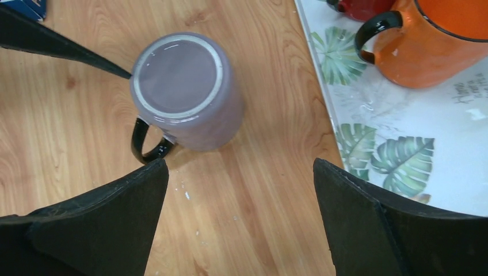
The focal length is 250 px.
<question>Scanning this image right to left, as in Arabic, would you reach the leaf-print tray at (412, 132) after or before the centre?</question>
<answer>before</answer>
<question>To hold on to the orange mug at (434, 42) with a single half-width crop, which side should I cut away, left or right?</question>
<answer>left</answer>
